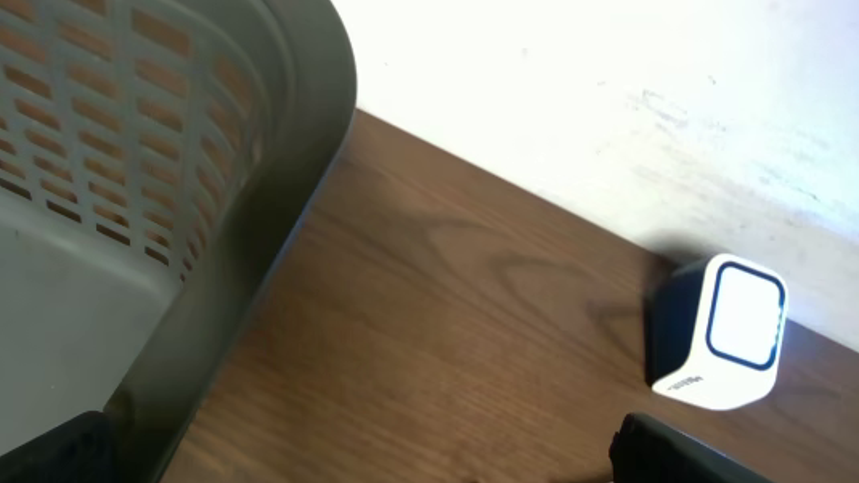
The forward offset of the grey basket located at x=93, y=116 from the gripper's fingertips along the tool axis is 191 mm.
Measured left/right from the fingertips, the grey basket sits 130 mm left.
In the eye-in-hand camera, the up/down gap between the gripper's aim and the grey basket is 24 mm up.
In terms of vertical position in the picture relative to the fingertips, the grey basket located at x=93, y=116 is further up.
